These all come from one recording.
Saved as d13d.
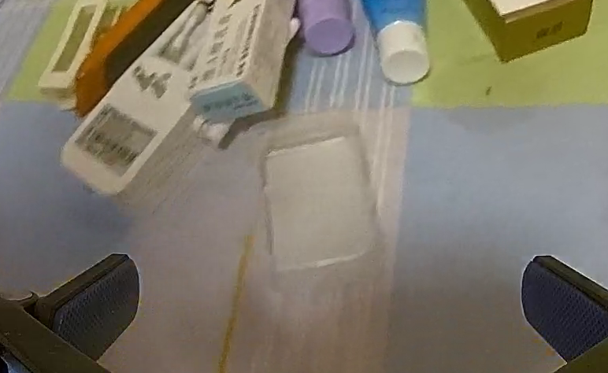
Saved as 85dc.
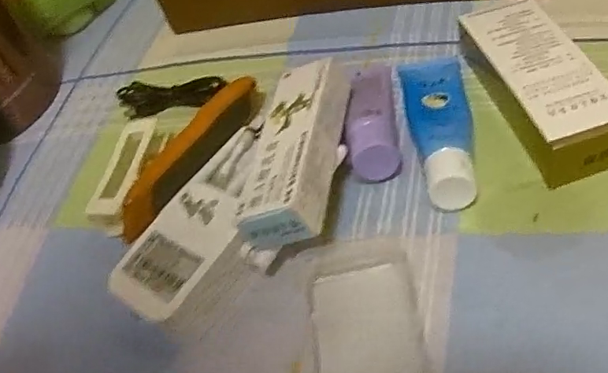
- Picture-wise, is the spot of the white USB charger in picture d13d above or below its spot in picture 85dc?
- Above
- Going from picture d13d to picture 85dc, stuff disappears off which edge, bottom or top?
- Bottom
